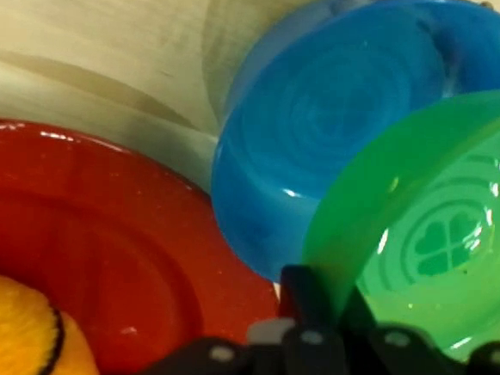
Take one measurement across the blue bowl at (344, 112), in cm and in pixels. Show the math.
True span ~ 10.0 cm
Edges: (211, 198), (481, 6)
Span in pixels = sqrt((481 - 211)**2 + (198 - 6)**2) = 331 px
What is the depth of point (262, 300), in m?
0.285
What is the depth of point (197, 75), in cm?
23.4
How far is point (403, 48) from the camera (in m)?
0.228
